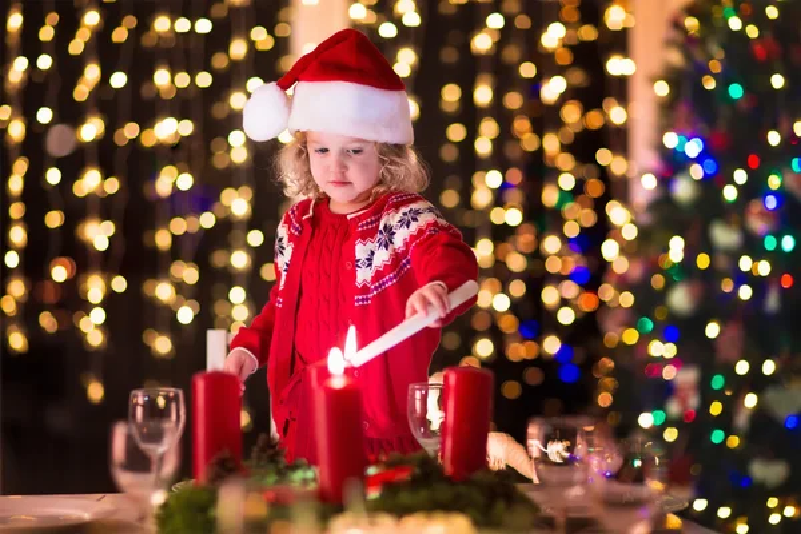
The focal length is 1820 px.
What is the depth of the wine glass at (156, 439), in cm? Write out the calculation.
Edges: (154, 387), (154, 511)
True size ≈ 16.7 cm
Size in the image = 511 - 387 = 124 px
Distance from the camera = focal length × true size / size in the image = 1820 × 16.7 / 124 = 245.1 cm
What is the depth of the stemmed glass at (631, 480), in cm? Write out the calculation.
Edges: (631, 438), (631, 533)
True size ≈ 12.0 cm
Size in the image = 533 - 438 = 95 px
Distance from the camera = focal length × true size / size in the image = 1820 × 12.0 / 95 = 229.9 cm
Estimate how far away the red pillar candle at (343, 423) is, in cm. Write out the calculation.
Edges: (327, 360), (336, 503)
True size ≈ 17.2 cm
Size in the image = √((336 - 327)² + (503 - 360)²) = 143 px
Distance from the camera = focal length × true size / size in the image = 1820 × 17.2 / 143 = 218.9 cm
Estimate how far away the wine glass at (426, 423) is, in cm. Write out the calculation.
Edges: (430, 382), (430, 455)
True size ≈ 10.5 cm
Size in the image = 455 - 382 = 73 px
Distance from the camera = focal length × true size / size in the image = 1820 × 10.5 / 73 = 261.8 cm
